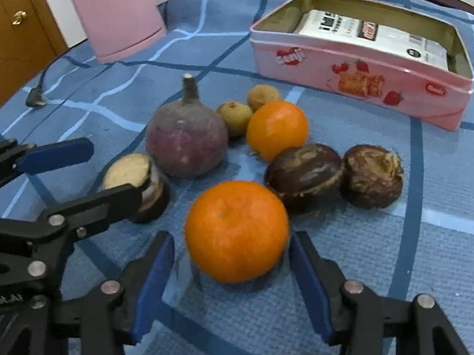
Q1. How far from the large purple fruit at (186, 140) is the open pink tin at (360, 69)? (Unit: mm)
A1. 143 mm or so.

Q2. Report the depth value at the open pink tin. (Unit: mm)
A2. Depth: 171 mm.

Q3. I need the width of the large purple fruit. (Unit: mm)
A3. I'd estimate 46 mm.

